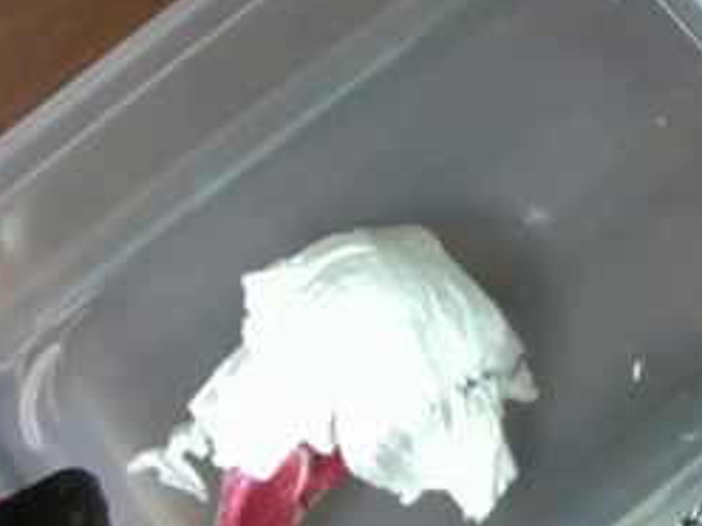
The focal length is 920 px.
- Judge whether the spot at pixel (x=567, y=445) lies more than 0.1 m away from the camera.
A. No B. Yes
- B. Yes
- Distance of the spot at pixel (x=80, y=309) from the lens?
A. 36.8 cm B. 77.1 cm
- A. 36.8 cm
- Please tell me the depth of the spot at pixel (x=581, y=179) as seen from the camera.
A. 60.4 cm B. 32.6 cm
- B. 32.6 cm
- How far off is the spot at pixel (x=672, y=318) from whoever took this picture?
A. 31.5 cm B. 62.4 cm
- A. 31.5 cm
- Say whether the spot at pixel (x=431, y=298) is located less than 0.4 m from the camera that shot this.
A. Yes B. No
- A. Yes
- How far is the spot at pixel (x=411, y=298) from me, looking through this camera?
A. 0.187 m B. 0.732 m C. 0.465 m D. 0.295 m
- D. 0.295 m
